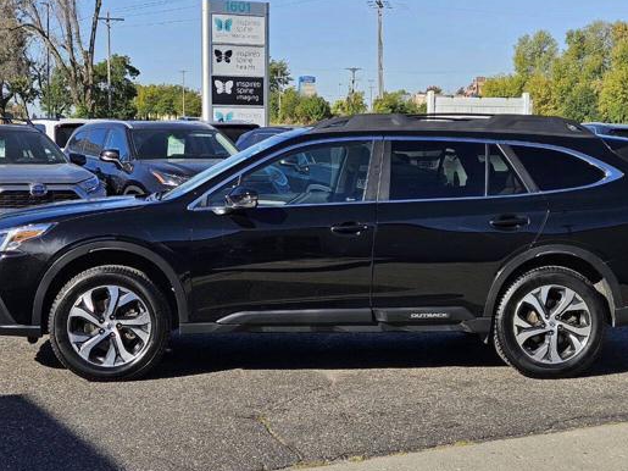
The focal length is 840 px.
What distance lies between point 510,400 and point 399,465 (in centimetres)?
132

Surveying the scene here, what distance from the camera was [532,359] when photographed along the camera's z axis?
18.8ft

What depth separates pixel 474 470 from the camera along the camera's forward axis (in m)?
4.22

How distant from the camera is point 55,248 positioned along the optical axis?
18.0 ft

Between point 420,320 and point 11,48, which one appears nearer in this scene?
point 420,320

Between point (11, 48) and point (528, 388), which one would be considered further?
point (11, 48)

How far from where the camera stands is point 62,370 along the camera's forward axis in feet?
19.1

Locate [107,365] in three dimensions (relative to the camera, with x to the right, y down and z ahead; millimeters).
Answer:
(-1338, 843, 5516)

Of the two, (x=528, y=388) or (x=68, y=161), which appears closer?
(x=528, y=388)

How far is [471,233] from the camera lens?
566 cm

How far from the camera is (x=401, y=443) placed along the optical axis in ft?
15.0

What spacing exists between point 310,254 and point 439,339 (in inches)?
73.3

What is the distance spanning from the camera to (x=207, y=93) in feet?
82.6

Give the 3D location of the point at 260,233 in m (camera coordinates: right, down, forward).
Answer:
(-0.35, -0.01, 5.55)

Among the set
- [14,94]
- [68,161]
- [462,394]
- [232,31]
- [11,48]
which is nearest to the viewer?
[462,394]

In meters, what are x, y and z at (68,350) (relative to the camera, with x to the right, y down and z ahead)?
(-1.58, 0.74, 5.49)

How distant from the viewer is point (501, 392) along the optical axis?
216 inches

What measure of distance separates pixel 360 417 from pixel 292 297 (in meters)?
1.00

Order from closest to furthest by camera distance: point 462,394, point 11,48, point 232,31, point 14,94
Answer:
point 462,394
point 232,31
point 11,48
point 14,94

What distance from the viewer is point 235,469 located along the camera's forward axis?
13.8ft

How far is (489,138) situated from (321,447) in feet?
8.45

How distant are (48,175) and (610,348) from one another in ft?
21.6

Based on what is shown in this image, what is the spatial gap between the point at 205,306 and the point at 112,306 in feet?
1.96
